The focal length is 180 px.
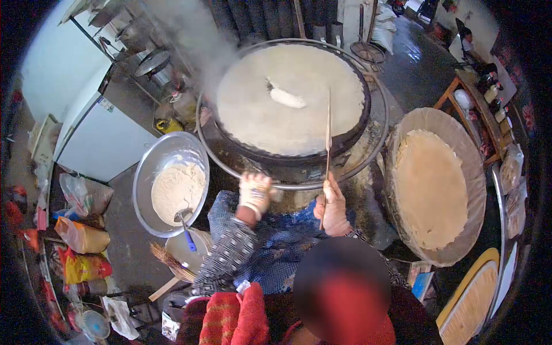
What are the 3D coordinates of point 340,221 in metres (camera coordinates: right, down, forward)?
(0.166, 0.120, 0.388)

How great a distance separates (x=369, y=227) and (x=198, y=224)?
0.966m

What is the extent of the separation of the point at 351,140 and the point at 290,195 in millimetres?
583

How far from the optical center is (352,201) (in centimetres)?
91.1

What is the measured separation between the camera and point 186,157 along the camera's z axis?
3.094ft

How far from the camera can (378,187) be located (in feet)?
3.130

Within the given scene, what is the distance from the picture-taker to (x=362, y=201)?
3.009ft

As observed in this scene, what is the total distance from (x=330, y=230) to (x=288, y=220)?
415 millimetres

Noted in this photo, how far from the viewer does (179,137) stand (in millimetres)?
819

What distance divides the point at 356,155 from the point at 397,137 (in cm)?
40.1

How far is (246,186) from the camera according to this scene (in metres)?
0.522

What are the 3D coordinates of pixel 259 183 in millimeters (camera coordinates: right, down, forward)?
(-32, 39, 527)

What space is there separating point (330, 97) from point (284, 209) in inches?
27.58

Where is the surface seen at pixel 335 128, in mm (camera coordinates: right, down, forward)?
(209, -136, 530)

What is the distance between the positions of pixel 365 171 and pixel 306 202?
0.425 meters

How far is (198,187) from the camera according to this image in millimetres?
849

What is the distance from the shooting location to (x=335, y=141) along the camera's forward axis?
1.718 ft

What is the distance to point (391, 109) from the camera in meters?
1.043
